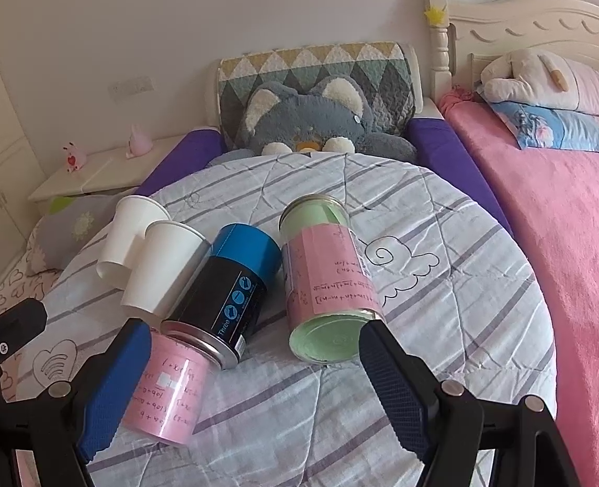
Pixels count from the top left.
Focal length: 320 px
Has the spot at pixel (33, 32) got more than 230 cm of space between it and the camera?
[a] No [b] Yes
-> a
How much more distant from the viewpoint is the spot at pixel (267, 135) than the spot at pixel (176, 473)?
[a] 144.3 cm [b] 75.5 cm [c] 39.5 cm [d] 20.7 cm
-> b
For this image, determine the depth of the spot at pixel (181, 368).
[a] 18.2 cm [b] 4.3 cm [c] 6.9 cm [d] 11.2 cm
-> a
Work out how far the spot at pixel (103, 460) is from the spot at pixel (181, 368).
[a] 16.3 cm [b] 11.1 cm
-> b
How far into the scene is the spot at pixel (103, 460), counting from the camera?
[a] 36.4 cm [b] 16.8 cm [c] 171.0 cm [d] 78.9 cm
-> b
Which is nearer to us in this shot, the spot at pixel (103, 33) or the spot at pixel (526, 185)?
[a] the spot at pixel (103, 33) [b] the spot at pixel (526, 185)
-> b
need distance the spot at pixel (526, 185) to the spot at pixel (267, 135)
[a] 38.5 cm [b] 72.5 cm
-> b
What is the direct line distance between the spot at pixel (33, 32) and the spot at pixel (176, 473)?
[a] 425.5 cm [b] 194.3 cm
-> b
